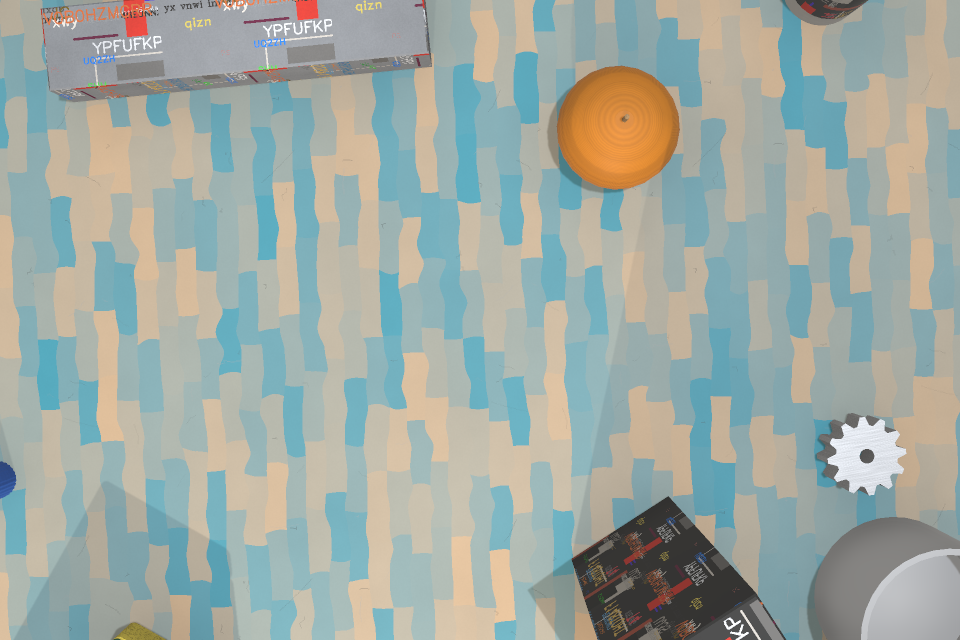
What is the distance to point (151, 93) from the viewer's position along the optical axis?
623 mm

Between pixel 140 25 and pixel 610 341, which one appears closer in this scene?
pixel 140 25

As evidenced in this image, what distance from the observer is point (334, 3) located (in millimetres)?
588

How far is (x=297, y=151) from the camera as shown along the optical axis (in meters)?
0.627

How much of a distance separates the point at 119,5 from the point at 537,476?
32.5 cm

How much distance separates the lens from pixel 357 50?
0.589m

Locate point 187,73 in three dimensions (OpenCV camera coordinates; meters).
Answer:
(-0.147, -0.124, 0.589)

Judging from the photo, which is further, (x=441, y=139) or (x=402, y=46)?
(x=441, y=139)

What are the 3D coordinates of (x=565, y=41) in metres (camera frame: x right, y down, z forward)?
(0.046, -0.149, 0.625)

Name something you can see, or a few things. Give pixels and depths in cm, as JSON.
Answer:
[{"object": "box", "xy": [225, 43], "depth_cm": 58.9}]

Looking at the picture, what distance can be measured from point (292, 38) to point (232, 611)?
1.002ft

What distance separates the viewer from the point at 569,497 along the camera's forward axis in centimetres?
63.0

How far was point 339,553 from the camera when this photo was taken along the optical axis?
0.631 m

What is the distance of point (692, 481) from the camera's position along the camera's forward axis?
0.630m

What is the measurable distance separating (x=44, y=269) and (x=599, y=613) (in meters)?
0.346

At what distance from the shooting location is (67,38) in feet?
1.933

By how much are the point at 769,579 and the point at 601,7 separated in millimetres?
320
